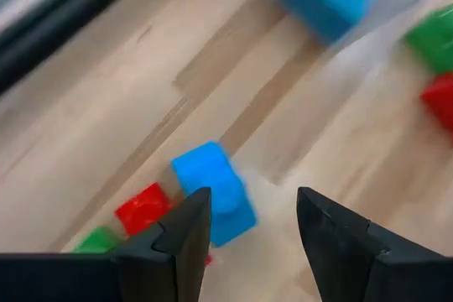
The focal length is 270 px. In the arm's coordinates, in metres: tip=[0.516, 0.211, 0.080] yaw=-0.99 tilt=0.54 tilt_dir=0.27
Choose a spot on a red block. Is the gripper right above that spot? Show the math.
Red block: pixel (143, 209)
Going straight down, the gripper lands at: (235, 199)
Error right in the image: about -0.052 m
Error up in the image: about -0.005 m
Image right, in the arm's axes = (cos(yaw), sin(yaw)) = (cos(-0.99), sin(-0.99)) = (0.549, -0.836)
Image up, in the arm's axes = (-sin(yaw), cos(yaw)) = (0.836, 0.549)
Move = error right * image right + error up * image up = -0.052 * (0.549, -0.836) + (-0.005) * (0.836, 0.549) = (-0.033, 0.041) m
New position = tip + move = (0.516, 0.211) + (-0.033, 0.041) = (0.483, 0.252) m
Length of the move = sqrt((-0.033)^2 + 0.041^2) = 0.053 m
Lined up (within 0.02 m)? 0.053 >= 0.02, so no
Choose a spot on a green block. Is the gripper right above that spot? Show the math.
Green block: pixel (101, 242)
Going straight down, the gripper lands at: (235, 199)
Error right in the image: about -0.077 m
Error up in the image: about -0.025 m
Image right, in the arm's axes = (cos(yaw), sin(yaw)) = (cos(-0.99), sin(-0.99)) = (0.549, -0.836)
Image up, in the arm's axes = (-sin(yaw), cos(yaw)) = (0.836, 0.549)
Move = error right * image right + error up * image up = -0.077 * (0.549, -0.836) + (-0.025) * (0.836, 0.549) = (-0.063, 0.051) m
New position = tip + move = (0.516, 0.211) + (-0.063, 0.051) = (0.453, 0.262) m
Length of the move = sqrt((-0.063)^2 + 0.051^2) = 0.081 m
Lined up (within 0.02 m)? 0.081 >= 0.02, so no
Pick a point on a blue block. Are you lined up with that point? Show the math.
Blue block: pixel (201, 167)
Going straight down, the gripper lands at: (235, 199)
Error right in the image: about -0.020 m
Error up in the image: about 0.019 m
Image right, in the arm's axes = (cos(yaw), sin(yaw)) = (cos(-0.99), sin(-0.99)) = (0.549, -0.836)
Image up, in the arm's axes = (-sin(yaw), cos(yaw)) = (0.836, 0.549)
Move = error right * image right + error up * image up = -0.020 * (0.549, -0.836) + 0.019 * (0.836, 0.549) = (0.005, 0.027) m
New position = tip + move = (0.516, 0.211) + (0.005, 0.027) = (0.521, 0.238) m
Length of the move = sqrt(0.005^2 + 0.027^2) = 0.027 m
Lined up (within 0.02 m)? 0.027 >= 0.02, so no
